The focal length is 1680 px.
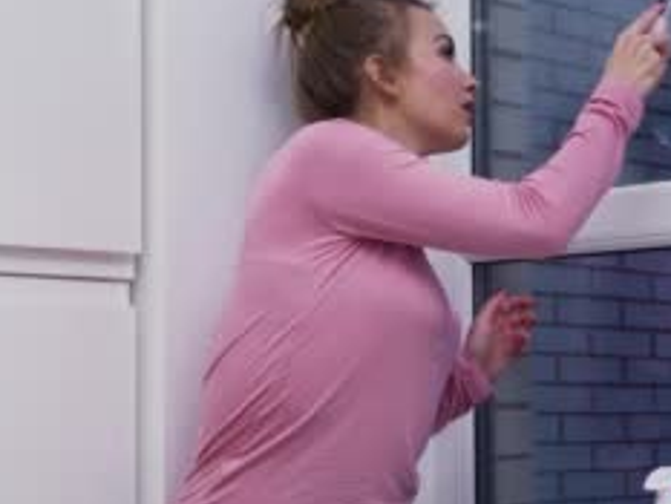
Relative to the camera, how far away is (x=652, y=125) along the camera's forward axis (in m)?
2.05

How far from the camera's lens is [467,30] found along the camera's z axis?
2246 millimetres

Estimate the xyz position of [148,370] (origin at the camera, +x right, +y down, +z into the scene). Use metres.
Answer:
(-0.21, 0.14, 1.96)

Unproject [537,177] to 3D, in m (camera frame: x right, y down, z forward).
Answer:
(0.22, -0.08, 1.85)

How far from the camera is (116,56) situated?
196 cm

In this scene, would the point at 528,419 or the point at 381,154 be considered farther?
the point at 528,419

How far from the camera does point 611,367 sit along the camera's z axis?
2095 millimetres

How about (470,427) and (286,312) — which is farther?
(470,427)

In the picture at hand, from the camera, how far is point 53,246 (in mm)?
1884

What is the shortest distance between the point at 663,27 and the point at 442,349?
0.46m

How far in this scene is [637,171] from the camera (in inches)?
81.4

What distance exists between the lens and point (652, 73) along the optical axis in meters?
1.90

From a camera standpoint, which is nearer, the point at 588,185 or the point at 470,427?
the point at 588,185

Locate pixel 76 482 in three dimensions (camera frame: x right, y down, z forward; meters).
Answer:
(-0.28, 0.25, 1.89)

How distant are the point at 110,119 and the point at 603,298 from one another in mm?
643

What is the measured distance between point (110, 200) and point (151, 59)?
17 centimetres

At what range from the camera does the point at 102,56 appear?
76.5 inches

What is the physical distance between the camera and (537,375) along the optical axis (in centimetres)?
217

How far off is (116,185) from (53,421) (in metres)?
0.28

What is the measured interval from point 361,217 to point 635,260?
42cm

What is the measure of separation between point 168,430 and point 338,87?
45 cm
